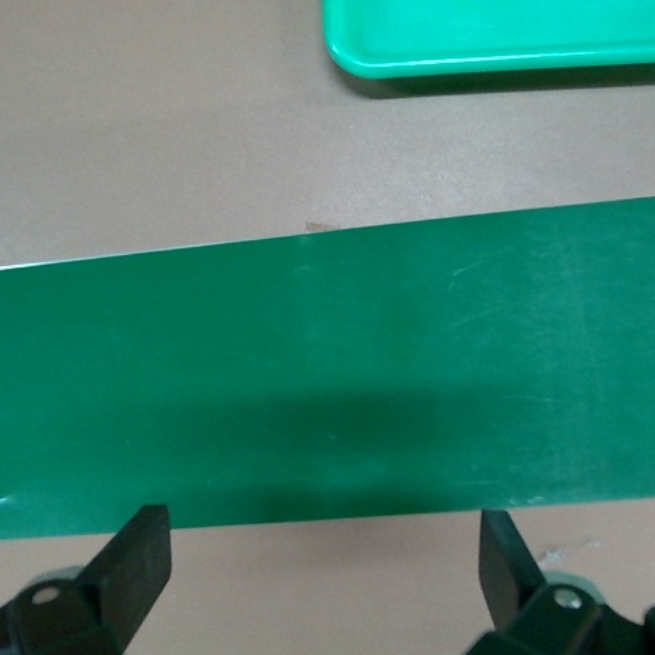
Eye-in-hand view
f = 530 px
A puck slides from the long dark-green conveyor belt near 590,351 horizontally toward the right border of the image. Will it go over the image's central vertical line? no
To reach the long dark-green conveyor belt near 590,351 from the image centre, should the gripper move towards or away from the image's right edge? towards
